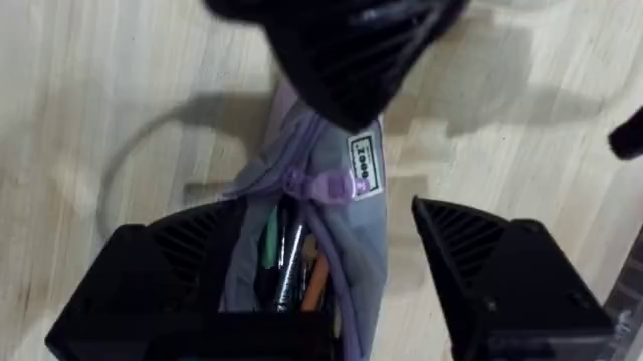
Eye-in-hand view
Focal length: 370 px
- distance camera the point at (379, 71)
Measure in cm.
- around 7.5 cm
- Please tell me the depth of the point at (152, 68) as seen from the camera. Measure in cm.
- around 25.0 cm
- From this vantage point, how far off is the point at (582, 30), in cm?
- around 27.6 cm
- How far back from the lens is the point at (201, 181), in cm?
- around 27.0 cm
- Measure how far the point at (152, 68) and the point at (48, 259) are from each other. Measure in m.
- around 0.162 m
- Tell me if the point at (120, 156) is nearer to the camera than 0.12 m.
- no
